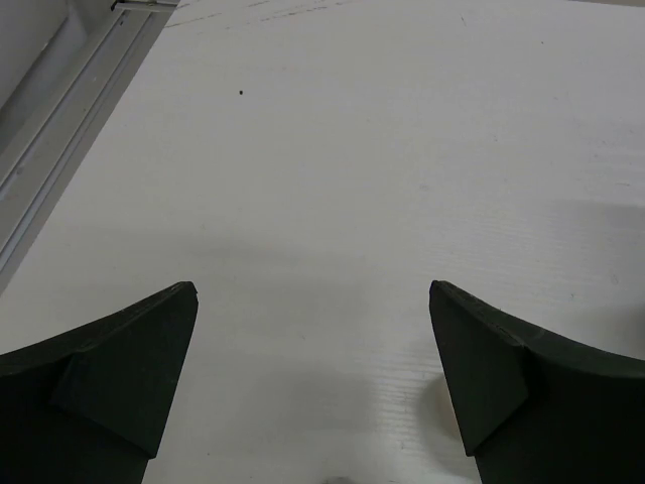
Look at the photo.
Operator: Tell me the distance from the viewpoint to the spot at 550,366. Roughly is fine.
Robot: Around 0.07 m
Operator: Tell me the distance from the viewpoint to the spot at 258,80. Roughly is fine.
Robot: Around 0.34 m
Operator: Tell me the distance from the viewpoint to the spot at 101,343. Roughly is fine.
Robot: Around 0.09 m
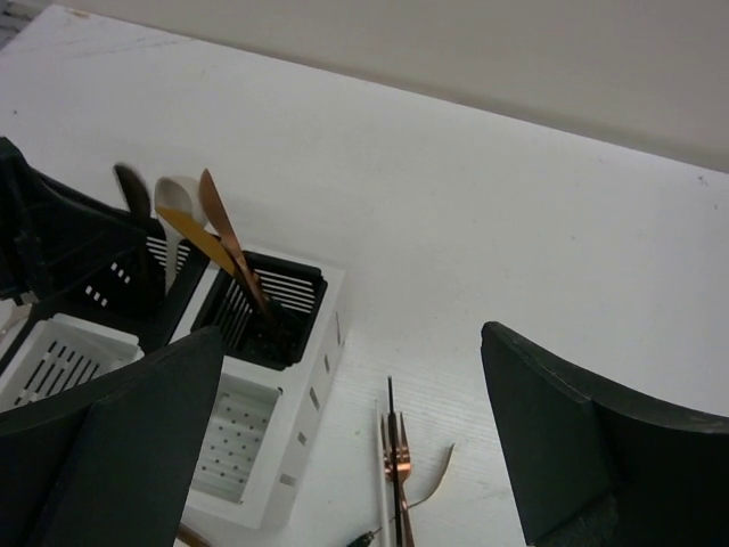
Operator: Tell me the distance from the viewpoint to the spot at 141,480. Roughly is fine.
Robot: Around 0.10 m
Operator: Tell me the distance from the viewpoint to the spot at 450,317. Roughly is fine.
Robot: Around 0.48 m
Operator: Tell me the distance from the viewpoint to the spot at 437,255. Roughly is fine.
Robot: Around 0.51 m
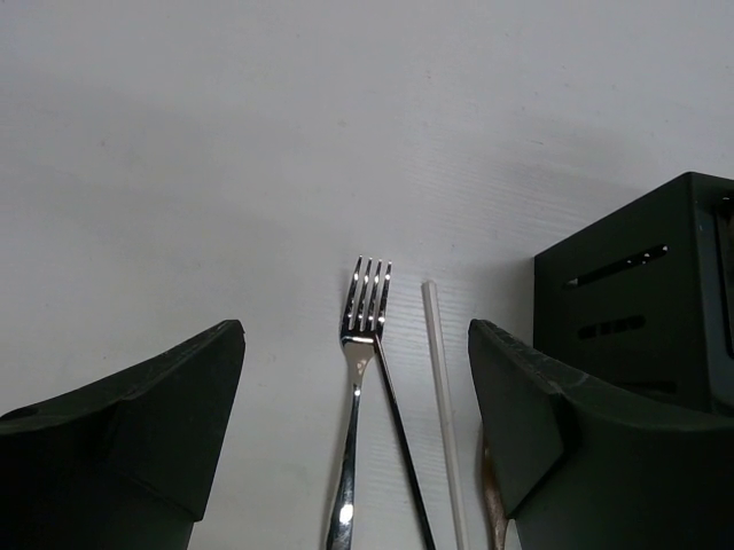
Operator: Tell me the distance from the viewpoint to the spot at 703,112. Roughly is fine.
Robot: Around 0.38 m
Operator: Tell me the distance from the viewpoint to the spot at 83,190. Roughly is fine.
Robot: Around 0.27 m
Operator: Tell me the distance from the viewpoint to the spot at 299,241. Roughly is fine.
Robot: Around 0.29 m
